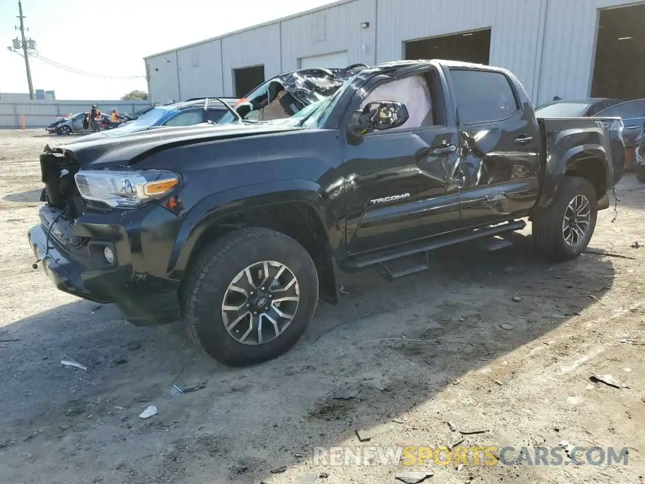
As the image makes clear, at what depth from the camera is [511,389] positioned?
2.98m

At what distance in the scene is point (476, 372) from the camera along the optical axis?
3.18 m

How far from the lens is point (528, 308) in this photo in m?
4.17

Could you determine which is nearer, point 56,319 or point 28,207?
point 56,319

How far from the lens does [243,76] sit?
96.8ft

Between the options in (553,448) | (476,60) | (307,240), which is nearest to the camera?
(553,448)

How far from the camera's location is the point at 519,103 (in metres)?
4.62

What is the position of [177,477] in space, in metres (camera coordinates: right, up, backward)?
(-0.68, -1.10, -2.30)

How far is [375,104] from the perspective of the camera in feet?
11.6

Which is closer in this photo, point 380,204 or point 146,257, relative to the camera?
point 146,257

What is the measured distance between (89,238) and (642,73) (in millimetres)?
27231

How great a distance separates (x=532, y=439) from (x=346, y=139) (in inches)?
84.6

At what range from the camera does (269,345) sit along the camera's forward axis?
3.30 m

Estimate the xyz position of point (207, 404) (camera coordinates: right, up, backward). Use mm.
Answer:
(-677, -953, -2895)

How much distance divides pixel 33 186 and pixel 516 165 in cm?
982

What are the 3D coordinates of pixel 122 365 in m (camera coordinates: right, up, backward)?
(-1.37, -0.84, -3.36)

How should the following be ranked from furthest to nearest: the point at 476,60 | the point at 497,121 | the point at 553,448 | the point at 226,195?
the point at 476,60 > the point at 497,121 > the point at 226,195 > the point at 553,448

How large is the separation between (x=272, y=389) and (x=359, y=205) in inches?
54.1

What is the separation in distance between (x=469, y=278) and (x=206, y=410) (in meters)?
3.10

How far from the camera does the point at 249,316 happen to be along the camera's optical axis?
10.5 feet

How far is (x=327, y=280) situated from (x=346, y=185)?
28.3 inches

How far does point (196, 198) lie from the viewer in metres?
2.85

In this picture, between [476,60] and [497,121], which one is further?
[476,60]
